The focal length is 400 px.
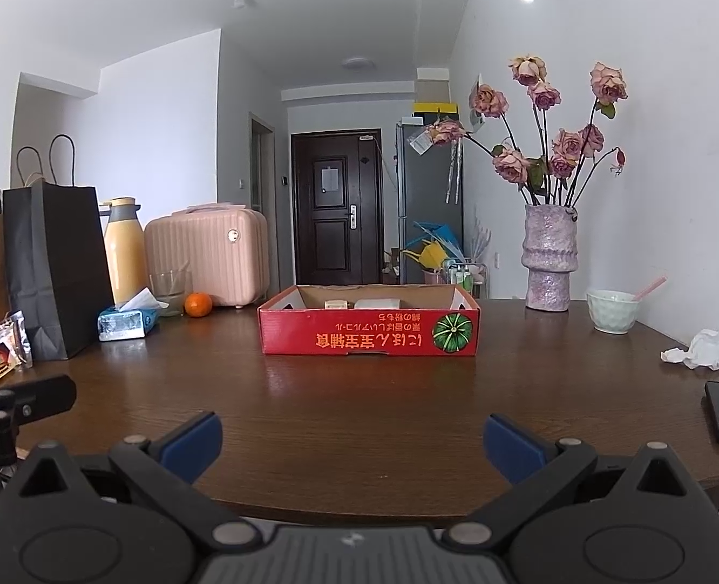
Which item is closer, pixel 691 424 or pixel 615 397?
pixel 691 424

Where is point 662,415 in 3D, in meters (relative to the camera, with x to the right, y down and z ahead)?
(0.338, 0.130, 0.337)

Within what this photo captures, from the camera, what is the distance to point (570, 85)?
39.79 inches

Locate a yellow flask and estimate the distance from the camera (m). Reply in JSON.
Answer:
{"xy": [123, 249], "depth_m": 0.933}

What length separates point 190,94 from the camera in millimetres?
2873

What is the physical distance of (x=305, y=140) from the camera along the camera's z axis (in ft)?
16.50

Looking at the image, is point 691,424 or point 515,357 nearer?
point 691,424

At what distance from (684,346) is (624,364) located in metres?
0.21

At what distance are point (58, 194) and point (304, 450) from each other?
0.66 metres

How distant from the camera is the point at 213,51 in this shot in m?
2.80

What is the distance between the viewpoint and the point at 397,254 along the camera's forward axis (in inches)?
182.17

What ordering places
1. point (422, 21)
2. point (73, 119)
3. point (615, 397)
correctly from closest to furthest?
point (615, 397)
point (422, 21)
point (73, 119)

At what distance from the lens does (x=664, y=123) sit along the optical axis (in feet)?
1.92

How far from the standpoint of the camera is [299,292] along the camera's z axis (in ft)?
2.62

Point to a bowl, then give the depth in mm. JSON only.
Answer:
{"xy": [612, 308], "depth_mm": 634}

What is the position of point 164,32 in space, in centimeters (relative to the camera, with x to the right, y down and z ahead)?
(-161.7, -223.7, 258.0)

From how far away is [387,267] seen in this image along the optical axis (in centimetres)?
486.1

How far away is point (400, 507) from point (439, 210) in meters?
3.29

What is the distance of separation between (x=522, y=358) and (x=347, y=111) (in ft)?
16.40
